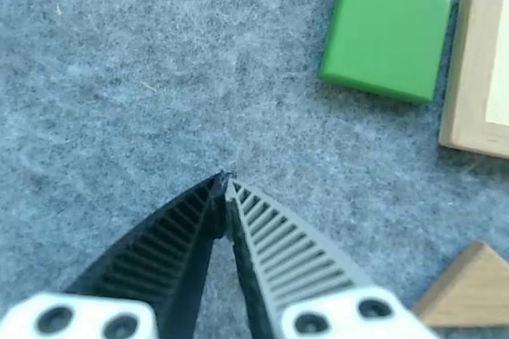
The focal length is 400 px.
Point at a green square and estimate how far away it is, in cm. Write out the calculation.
Pixel: (386, 35)
Edges: (329, 24), (442, 52)
Size in the image = √((442 - 329)² + (52 - 24)²) = 116 px
Actual size ≈ 3.6 cm
Distance = focal length × actual size / size in the image = 400 × 3.6 / 116 = 12.4 cm
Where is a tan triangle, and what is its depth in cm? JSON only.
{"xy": [472, 290], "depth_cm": 12.0}
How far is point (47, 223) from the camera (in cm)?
13.2
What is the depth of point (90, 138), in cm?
13.4
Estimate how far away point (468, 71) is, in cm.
12.5
